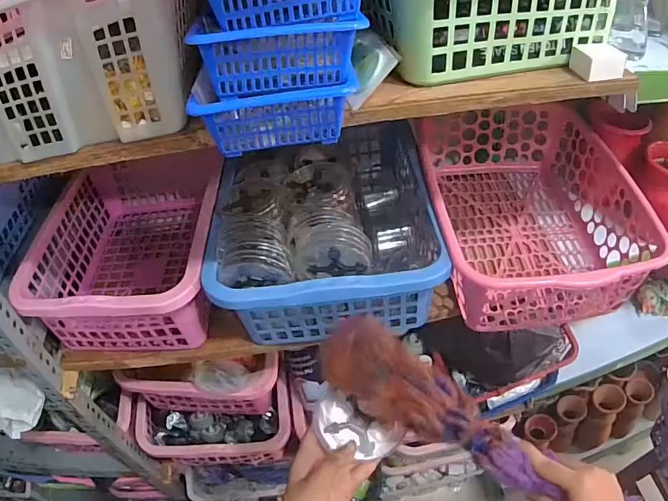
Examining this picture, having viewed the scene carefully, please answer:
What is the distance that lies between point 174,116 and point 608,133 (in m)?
0.688

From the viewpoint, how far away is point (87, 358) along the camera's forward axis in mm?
660

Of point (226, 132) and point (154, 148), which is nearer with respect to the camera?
point (226, 132)

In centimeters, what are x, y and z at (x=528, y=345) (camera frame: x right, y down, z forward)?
(34.0, 17.9, 78.5)

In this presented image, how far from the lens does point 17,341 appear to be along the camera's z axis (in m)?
0.543

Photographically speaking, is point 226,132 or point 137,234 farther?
point 137,234

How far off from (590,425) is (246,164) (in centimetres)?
120.6

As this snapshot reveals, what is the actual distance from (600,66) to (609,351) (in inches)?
31.85

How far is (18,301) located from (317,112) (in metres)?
0.514

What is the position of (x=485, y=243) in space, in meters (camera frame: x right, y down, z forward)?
(0.245, -0.009, 0.743)

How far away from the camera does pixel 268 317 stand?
2.048 feet

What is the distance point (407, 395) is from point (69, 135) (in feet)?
1.279

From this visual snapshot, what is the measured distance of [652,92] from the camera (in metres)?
0.539

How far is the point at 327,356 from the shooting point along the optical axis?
44.1 cm

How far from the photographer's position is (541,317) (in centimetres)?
61.0

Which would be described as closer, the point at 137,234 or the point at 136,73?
the point at 136,73

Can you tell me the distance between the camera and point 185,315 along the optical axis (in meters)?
0.606

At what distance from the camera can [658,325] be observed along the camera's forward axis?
0.980 meters

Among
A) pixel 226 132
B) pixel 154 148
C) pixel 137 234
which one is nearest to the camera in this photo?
pixel 226 132

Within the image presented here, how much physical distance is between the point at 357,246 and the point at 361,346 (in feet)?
0.506

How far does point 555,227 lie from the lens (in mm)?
761

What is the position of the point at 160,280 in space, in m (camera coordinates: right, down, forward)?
(-0.298, 0.058, 0.775)

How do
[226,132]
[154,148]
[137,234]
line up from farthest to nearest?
[137,234] → [154,148] → [226,132]
